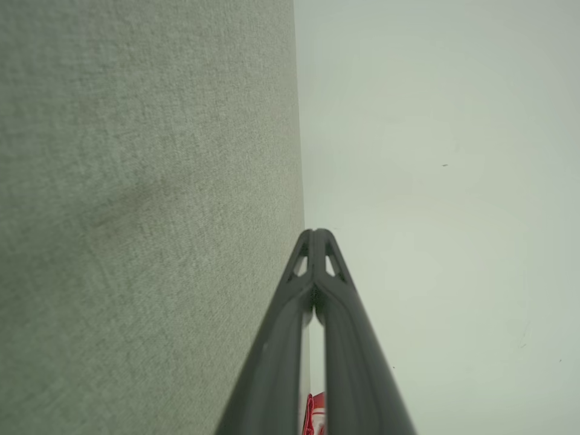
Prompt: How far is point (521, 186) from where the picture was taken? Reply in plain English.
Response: Judging by eye, point (521, 186) is 38.3 cm from the camera.

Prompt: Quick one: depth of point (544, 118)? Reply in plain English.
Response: Point (544, 118) is at a depth of 36.7 cm.

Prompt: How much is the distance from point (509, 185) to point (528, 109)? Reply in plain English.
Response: The direct distance between point (509, 185) and point (528, 109) works out to 10.5 cm.

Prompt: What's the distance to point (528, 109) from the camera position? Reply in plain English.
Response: Point (528, 109) is at a depth of 36.9 cm.

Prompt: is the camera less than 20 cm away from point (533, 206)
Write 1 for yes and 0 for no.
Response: 0

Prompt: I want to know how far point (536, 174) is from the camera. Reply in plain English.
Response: In camera coordinates, point (536, 174) has a depth of 37.9 cm.

